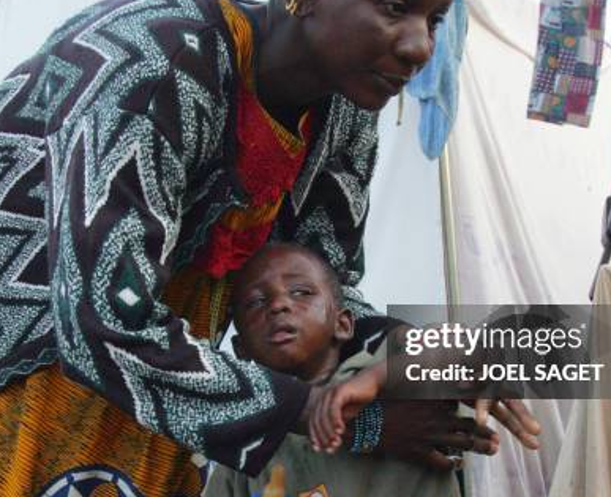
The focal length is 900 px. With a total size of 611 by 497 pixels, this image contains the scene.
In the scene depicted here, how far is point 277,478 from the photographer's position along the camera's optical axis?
120cm

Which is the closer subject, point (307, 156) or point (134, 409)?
point (134, 409)

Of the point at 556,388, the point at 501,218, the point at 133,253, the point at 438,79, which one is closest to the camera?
the point at 133,253

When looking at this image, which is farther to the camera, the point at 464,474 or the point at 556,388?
the point at 464,474

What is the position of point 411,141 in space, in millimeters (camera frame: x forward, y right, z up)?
(3293, 387, 393)

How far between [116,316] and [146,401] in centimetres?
10

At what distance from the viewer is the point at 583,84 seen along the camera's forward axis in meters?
3.27

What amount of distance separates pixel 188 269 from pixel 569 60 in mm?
2365

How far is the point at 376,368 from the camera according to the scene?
1.07 meters

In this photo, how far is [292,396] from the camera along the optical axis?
103 cm

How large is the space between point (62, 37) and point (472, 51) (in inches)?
105

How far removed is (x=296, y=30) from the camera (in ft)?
3.82

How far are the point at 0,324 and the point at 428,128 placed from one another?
6.62 feet

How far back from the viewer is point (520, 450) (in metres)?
2.76

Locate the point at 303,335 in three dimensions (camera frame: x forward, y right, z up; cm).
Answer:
(140, 0, -13)

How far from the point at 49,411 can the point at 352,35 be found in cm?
62

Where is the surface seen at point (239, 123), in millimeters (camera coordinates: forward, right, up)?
(1195, -88, 166)

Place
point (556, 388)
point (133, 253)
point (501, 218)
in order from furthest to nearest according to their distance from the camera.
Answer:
point (501, 218) > point (556, 388) > point (133, 253)

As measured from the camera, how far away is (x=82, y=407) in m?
1.19

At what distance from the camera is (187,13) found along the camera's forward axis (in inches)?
44.5

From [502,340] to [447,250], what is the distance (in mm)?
2070

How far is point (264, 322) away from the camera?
1.40 m
